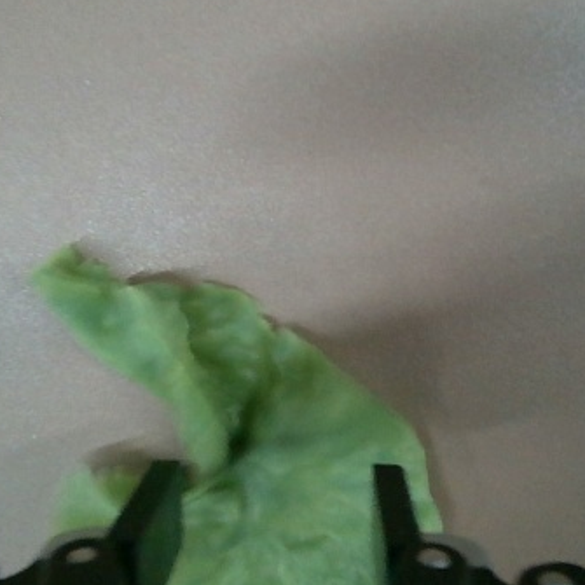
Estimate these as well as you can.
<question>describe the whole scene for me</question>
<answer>a crinkled green leaf that looks like lettuce lies on a plain greyish-beige surface, with soft shadows around it. two dark gripper fingers reach in from the bottom edge, one on the left and one on the right. the picture is a bit blurry and there's nothing else on the surface.</answer>
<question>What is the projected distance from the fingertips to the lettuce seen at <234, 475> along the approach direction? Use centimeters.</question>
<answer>Approximately 4.3 centimetres</answer>
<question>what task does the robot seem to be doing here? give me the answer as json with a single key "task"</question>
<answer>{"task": "picking up or placing a leafy green item on a flat surface"}</answer>
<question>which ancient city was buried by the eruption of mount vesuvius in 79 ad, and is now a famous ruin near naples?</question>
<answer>that was pompeii.</answer>
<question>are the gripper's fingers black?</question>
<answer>yes, the gripper's fingers are black.</answer>
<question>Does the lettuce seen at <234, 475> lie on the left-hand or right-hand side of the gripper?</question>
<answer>Left</answer>
